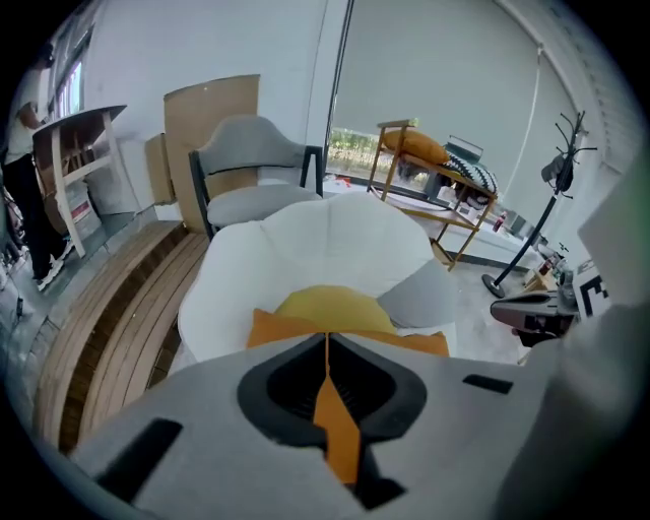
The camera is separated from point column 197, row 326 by 0.28 meters.
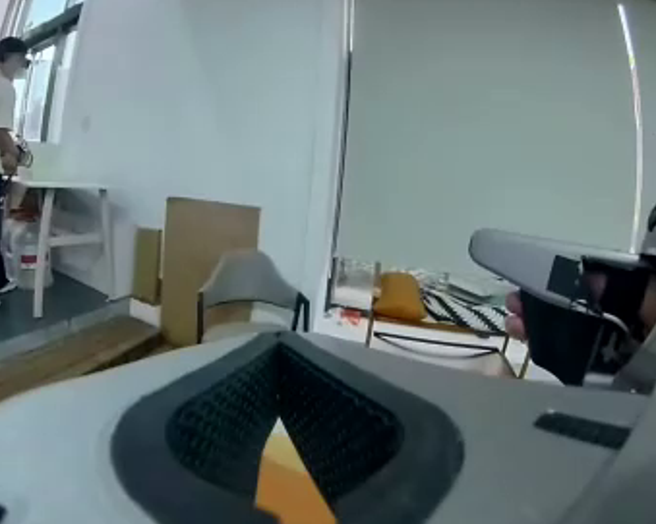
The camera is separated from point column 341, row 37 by 1.23 meters.
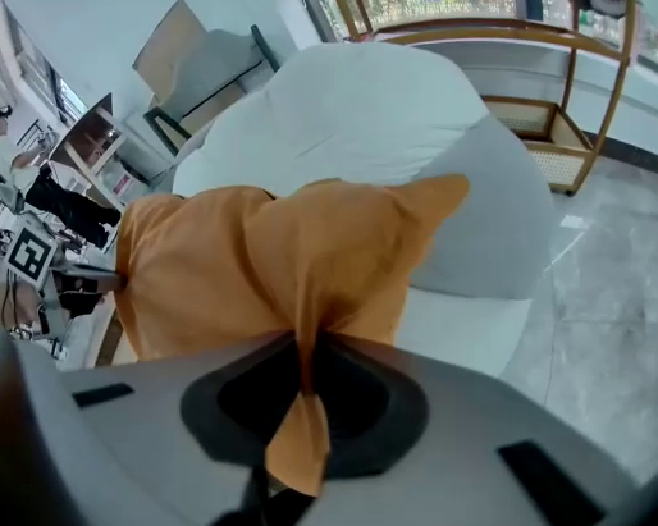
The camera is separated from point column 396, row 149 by 0.30 meters.
